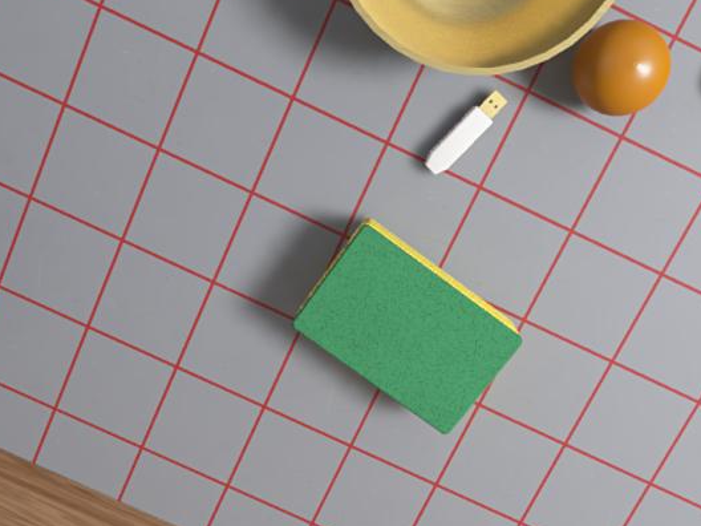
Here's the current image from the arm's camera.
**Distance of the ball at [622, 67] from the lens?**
30.9 centimetres

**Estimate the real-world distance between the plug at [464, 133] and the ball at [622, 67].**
7.7 centimetres

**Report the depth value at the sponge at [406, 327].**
34.4 centimetres

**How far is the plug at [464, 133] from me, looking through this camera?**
34.9 centimetres

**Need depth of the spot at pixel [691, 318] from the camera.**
36.9 centimetres

